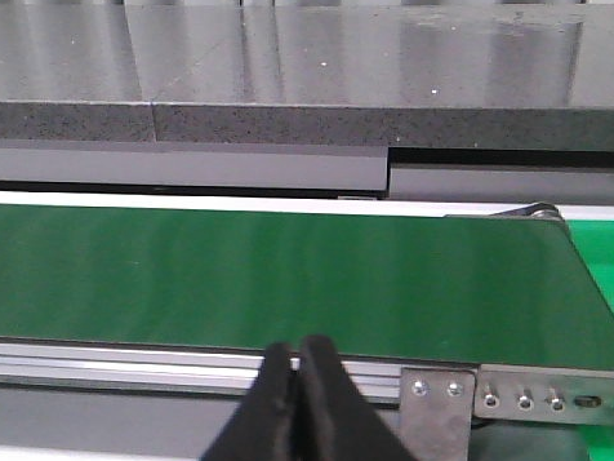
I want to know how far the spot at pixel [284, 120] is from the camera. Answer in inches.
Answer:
22.9 inches
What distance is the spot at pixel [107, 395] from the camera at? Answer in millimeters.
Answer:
375 millimeters
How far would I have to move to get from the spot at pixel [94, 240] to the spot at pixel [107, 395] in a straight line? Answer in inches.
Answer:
3.9 inches
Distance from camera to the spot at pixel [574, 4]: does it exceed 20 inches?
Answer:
Yep
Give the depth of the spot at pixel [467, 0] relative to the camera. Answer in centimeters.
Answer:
112.4 centimeters
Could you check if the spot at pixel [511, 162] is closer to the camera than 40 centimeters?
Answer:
Nope
